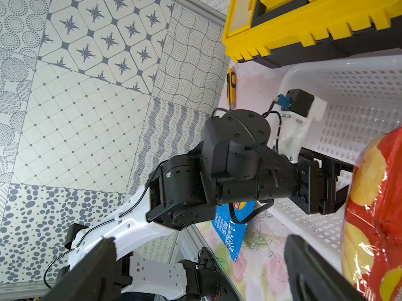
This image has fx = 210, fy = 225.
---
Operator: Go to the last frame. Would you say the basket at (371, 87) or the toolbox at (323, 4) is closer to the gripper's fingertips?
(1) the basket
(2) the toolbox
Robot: (2) the toolbox
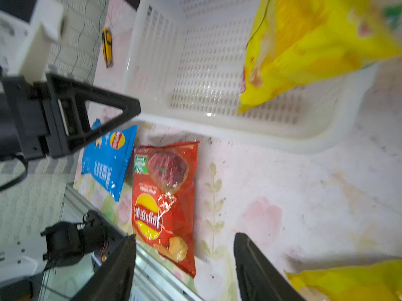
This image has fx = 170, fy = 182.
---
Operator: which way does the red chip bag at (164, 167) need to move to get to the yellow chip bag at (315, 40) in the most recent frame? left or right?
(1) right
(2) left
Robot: (1) right
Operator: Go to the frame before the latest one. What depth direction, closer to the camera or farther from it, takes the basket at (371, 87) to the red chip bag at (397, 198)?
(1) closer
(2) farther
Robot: (1) closer
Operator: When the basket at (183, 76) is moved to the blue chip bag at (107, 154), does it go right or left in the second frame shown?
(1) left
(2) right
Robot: (1) left
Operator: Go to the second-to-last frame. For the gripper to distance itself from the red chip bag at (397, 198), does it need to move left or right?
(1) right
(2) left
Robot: (2) left
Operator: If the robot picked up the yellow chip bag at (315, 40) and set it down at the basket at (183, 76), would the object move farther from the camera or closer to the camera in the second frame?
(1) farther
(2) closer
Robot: (1) farther
